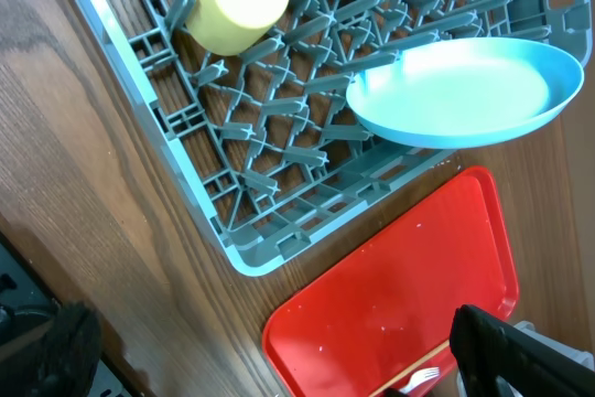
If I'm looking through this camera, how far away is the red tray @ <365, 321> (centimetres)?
49.2
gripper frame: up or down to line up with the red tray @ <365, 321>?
down
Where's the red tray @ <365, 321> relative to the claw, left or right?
right
